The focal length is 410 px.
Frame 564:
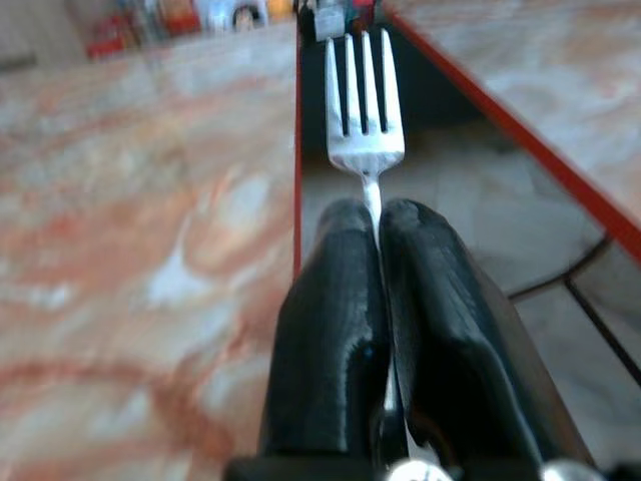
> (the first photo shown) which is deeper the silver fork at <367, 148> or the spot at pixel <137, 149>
Of the two, the silver fork at <367, 148> and the spot at pixel <137, 149>, the farther is the spot at pixel <137, 149>.
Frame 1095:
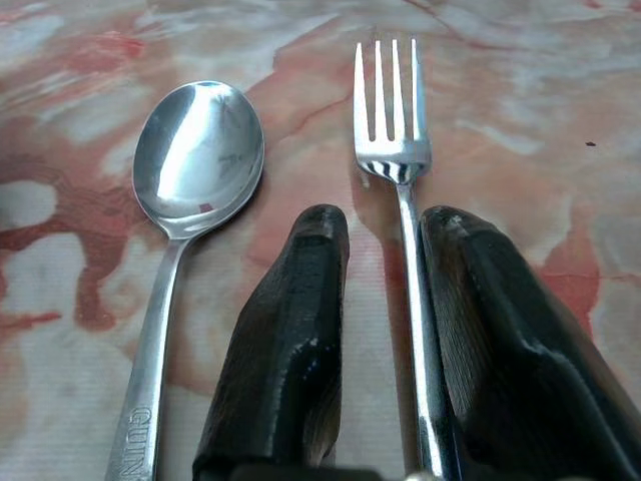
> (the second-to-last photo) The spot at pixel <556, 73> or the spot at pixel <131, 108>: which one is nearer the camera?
Of the spot at pixel <556, 73> and the spot at pixel <131, 108>, the camera is closer to the spot at pixel <556, 73>.
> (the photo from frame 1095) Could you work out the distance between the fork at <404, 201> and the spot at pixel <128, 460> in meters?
The straight-line distance between the fork at <404, 201> and the spot at pixel <128, 460> is 0.095 meters.
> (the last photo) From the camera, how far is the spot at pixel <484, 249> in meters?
From where the picture was taken, the spot at pixel <484, 249> is about 0.077 meters away.
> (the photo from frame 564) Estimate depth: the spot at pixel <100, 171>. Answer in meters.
As far as I can tell, the spot at pixel <100, 171> is 0.404 meters from the camera.
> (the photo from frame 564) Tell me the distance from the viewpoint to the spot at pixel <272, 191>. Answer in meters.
The spot at pixel <272, 191> has a depth from the camera of 0.292 meters.
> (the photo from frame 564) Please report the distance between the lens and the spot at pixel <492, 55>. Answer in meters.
The spot at pixel <492, 55> appears at a camera distance of 0.444 meters.
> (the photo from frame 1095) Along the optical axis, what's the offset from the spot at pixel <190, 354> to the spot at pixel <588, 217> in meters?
The depth of the spot at pixel <588, 217> exceeds that of the spot at pixel <190, 354> by 0.026 meters.
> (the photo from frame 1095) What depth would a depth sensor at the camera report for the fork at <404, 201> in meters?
Along the camera's viewing axis, the fork at <404, 201> is 0.124 meters out.
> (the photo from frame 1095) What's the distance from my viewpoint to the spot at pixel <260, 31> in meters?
The spot at pixel <260, 31> sits 0.220 meters from the camera.
